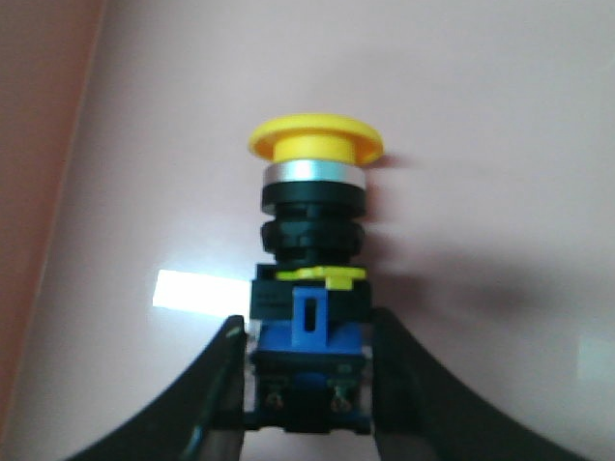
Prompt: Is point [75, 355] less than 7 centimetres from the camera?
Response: No

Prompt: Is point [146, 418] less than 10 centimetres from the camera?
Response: Yes

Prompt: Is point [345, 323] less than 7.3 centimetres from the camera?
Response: No

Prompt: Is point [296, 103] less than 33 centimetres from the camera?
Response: Yes

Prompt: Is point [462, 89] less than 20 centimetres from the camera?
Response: Yes

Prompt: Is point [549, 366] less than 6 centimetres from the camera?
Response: No

